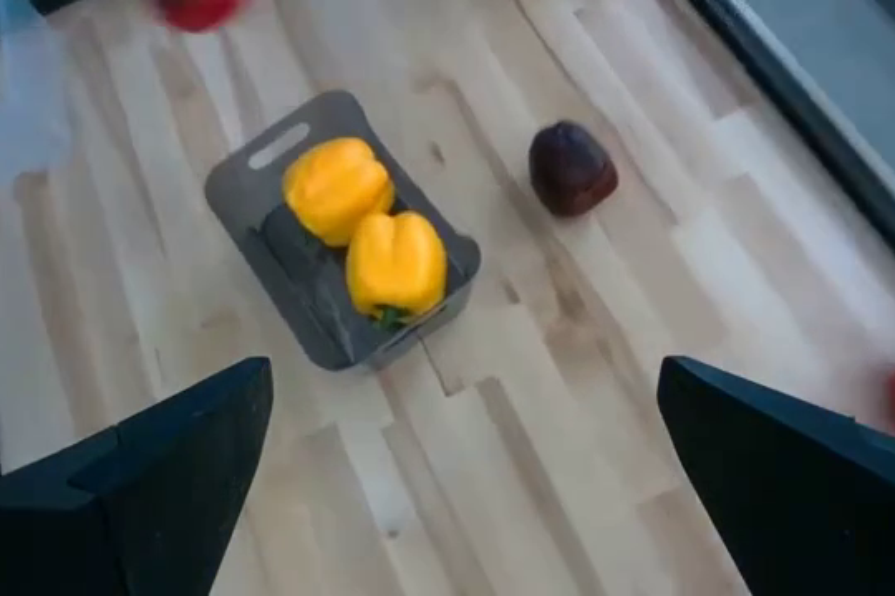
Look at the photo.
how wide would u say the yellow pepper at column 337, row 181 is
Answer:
3.0 in
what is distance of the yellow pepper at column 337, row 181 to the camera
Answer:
16.0 in
